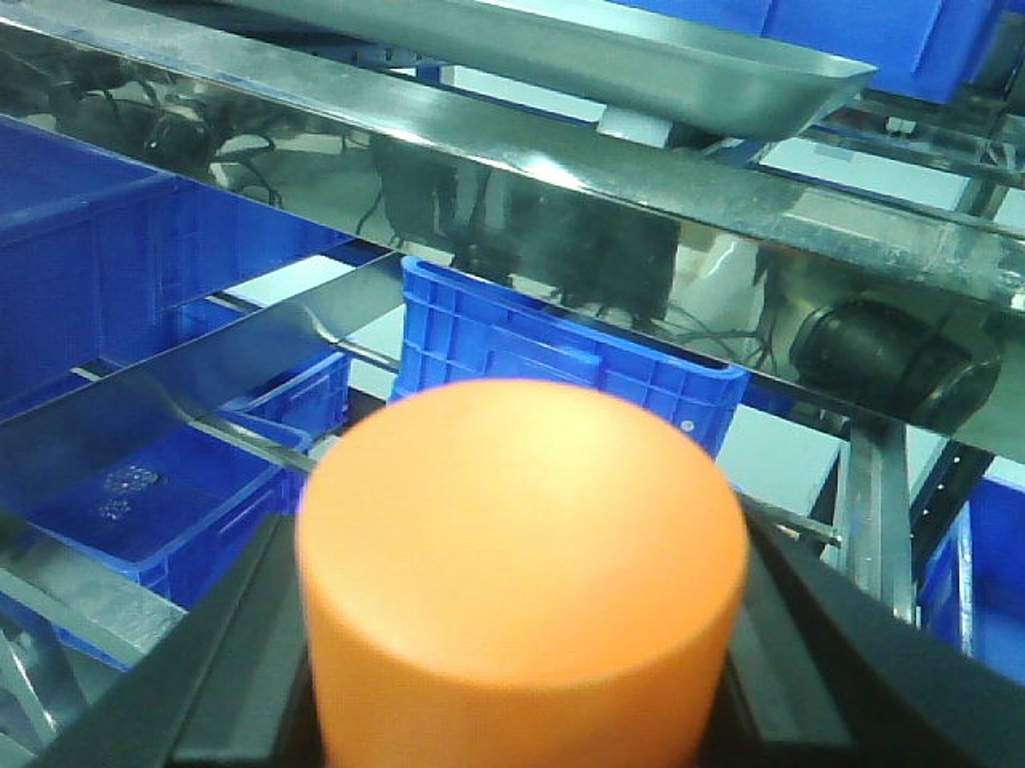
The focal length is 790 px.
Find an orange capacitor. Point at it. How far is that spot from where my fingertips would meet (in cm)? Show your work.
Where the fingertips would meet: at (514, 555), depth ≈ 12.0 cm
Orange capacitor: at (521, 552), depth ≈ 7.8 cm
Forward = object depth - fingertip depth = 7.8 - 12.0 = -4.2 cm
Right of the fingertips ≈ 0.1 cm
Down from the fingertips ≈ -1.1 cm
Straight-line distance = √(forward² + right² + down²) = √((-4.2)² + 0.1² + (-1.1)²) = 4.3 cm
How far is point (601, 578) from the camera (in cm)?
7.7
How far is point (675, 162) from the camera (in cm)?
22.8
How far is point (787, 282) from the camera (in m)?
0.197
